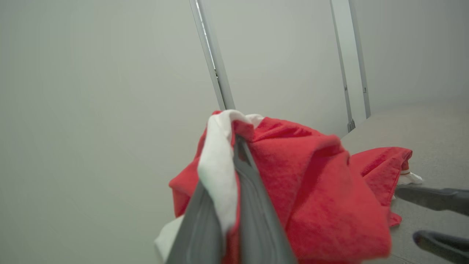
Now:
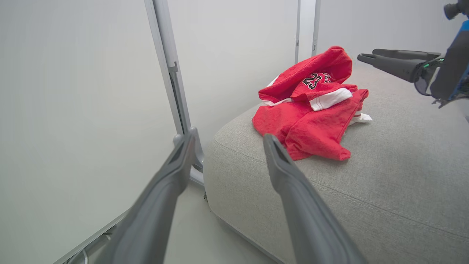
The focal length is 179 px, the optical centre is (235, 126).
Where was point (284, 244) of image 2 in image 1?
out of view
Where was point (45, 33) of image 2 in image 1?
[162, 130]
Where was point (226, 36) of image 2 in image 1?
[277, 101]
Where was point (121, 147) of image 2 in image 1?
hidden
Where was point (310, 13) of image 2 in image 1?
[353, 60]
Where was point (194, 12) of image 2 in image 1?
[251, 92]
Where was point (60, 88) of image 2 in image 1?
[169, 164]
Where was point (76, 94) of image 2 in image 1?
[177, 166]
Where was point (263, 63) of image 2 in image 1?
[314, 114]
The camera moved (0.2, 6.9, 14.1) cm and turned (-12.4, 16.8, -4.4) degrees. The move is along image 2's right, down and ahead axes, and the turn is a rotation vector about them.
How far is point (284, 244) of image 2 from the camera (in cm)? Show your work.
Match in image 1: out of view, so can't triangulate
Depth by eye ≈ 34.9 cm
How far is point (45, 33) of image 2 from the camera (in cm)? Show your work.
Match in image 1: (162, 130)
Lens distortion: too large to triangulate
Depth by eye ≈ 35.5 cm
